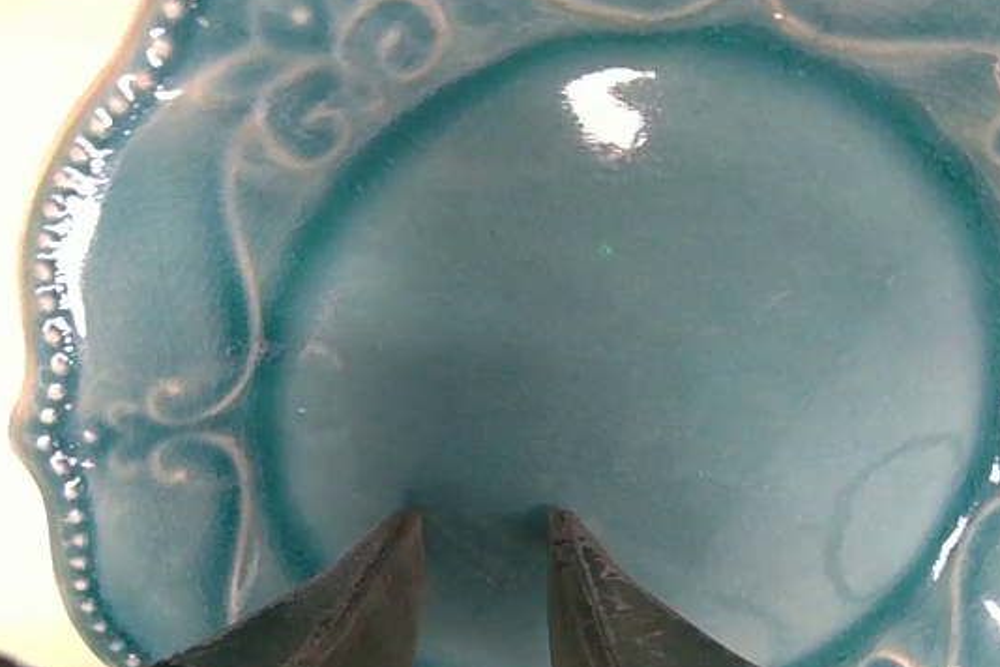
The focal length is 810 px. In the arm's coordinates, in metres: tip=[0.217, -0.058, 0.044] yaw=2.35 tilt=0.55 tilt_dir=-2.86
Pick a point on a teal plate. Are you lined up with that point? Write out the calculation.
Teal plate: pixel (757, 265)
Spot straight below the gripper: (481, 525)
Offset right in the picture ≈ 0.045 m
Offset up in the picture ≈ 0.048 m
Picture right, in the arm's axes = (cos(yaw), sin(yaw)) = (cos(2.35), sin(2.35)) = (-0.703, 0.711)
Picture up, in the arm's axes = (-sin(yaw), cos(yaw)) = (-0.711, -0.703)
Move = offset right * picture right + offset up * picture up = 0.045 * (-0.703, 0.711) + 0.048 * (-0.711, -0.703) = (-0.066, -0.002) m
New position = tip + move = (0.217, -0.058) + (-0.066, -0.002) = (0.151, -0.060) m
Length of the move = sqrt((-0.066)^2 + (-0.002)^2) = 0.066 m
Lined up (within 0.02 m)? 0.066 >= 0.02, so no
